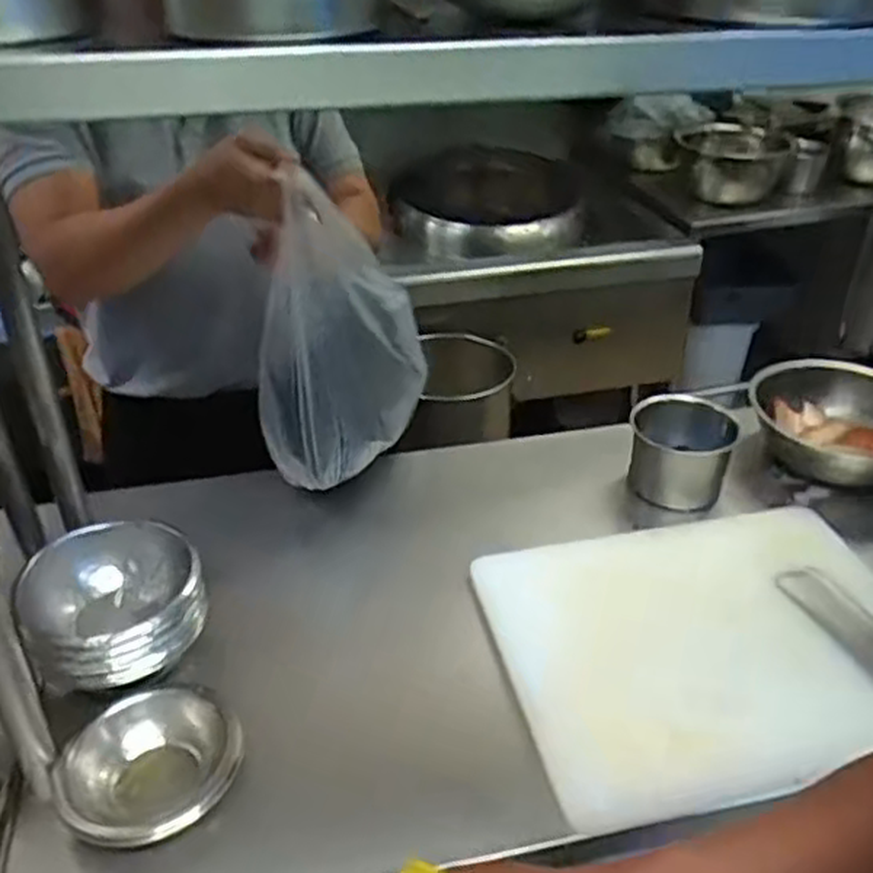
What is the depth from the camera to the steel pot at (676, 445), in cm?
107.8
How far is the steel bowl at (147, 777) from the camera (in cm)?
72.3
